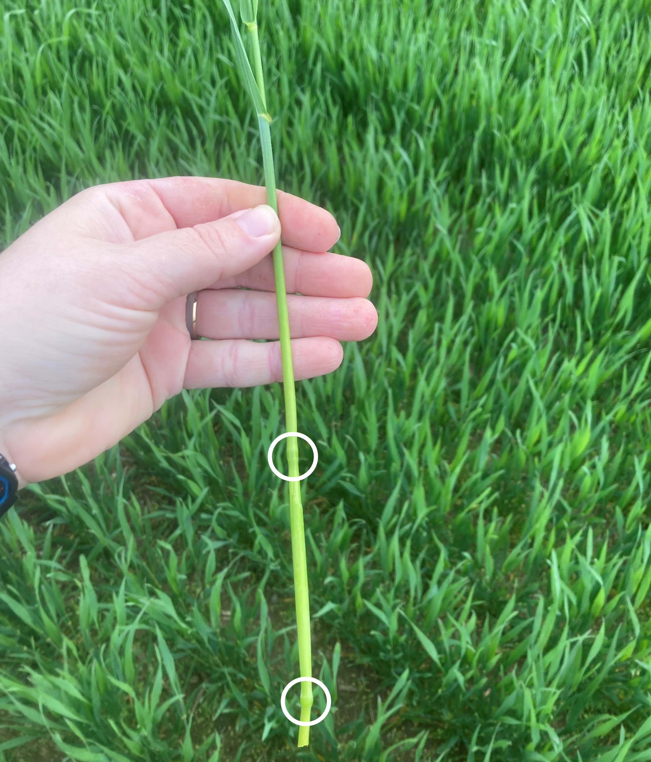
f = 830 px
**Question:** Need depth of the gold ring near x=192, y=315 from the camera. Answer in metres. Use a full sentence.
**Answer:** The gold ring near x=192, y=315 has a depth from the camera of 0.370 m.

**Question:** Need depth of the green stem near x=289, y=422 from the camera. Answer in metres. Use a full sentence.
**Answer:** The green stem near x=289, y=422 has a depth from the camera of 0.301 m.

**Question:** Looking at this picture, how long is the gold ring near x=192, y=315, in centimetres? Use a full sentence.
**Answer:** The maximum extent of the gold ring near x=192, y=315 is roughly 2.1 cm.

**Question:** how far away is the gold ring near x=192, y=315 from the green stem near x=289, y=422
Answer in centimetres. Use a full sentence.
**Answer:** The segment joining the green stem near x=289, y=422 and the gold ring near x=192, y=315 has a length of 9.4 cm.

